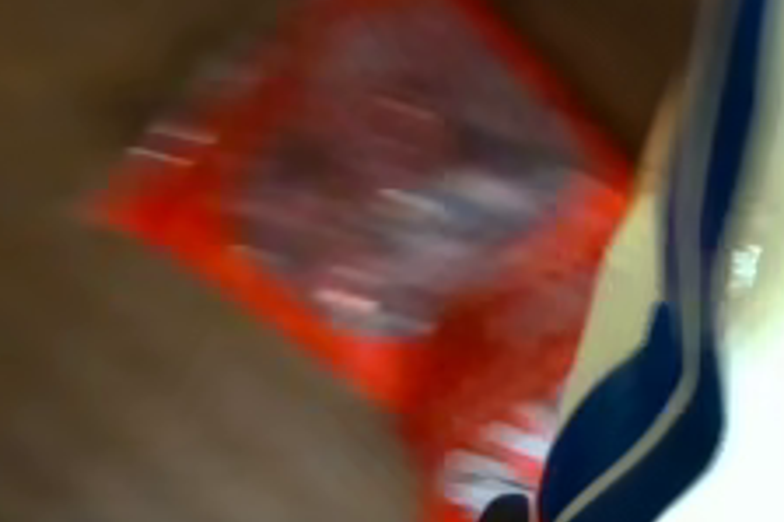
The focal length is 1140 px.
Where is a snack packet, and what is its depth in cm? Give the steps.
Location: (383, 180)
Endpoints: (253, 51), (557, 385)
Size in the image = √((557 − 253)² + (385 − 51)²) = 452 px
Physical size ≈ 11.1 cm
Distance from the camera = focal length × physical size ÷ size in the image = 1140 × 11.1 ÷ 452 = 28.0 cm
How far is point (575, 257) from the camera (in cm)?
26.5
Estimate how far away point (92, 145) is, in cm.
32.7
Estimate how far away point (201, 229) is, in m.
0.285
